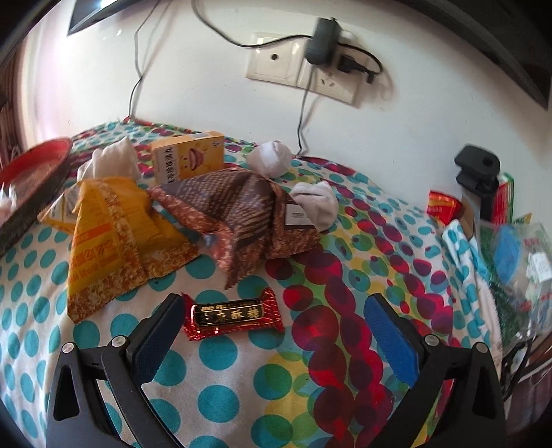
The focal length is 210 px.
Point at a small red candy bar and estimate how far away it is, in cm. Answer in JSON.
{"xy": [204, 319], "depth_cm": 11.2}
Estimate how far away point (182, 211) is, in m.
0.14
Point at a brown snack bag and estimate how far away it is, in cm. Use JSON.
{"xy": [248, 221], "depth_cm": 12.0}
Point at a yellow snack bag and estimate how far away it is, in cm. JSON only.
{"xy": [125, 244], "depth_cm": 11.0}
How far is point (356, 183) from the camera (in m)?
0.31
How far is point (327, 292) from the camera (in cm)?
15.1
